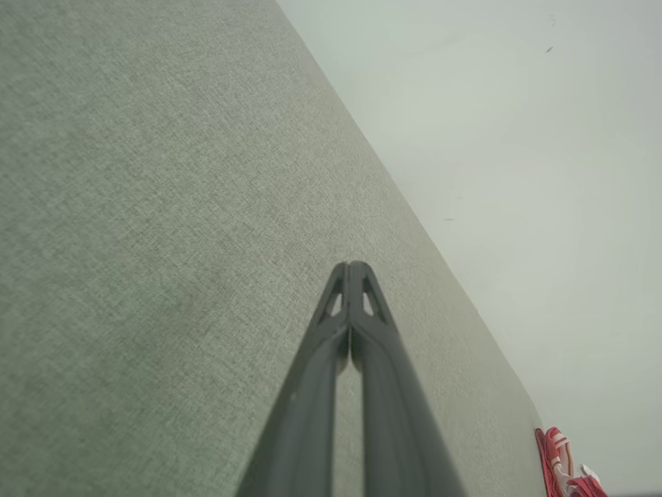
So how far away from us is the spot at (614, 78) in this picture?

456 mm

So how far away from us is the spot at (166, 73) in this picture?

208 mm

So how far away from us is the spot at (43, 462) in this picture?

101 mm

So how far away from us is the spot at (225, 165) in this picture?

214 mm

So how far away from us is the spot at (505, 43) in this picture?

483 mm

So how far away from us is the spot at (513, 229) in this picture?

617 mm

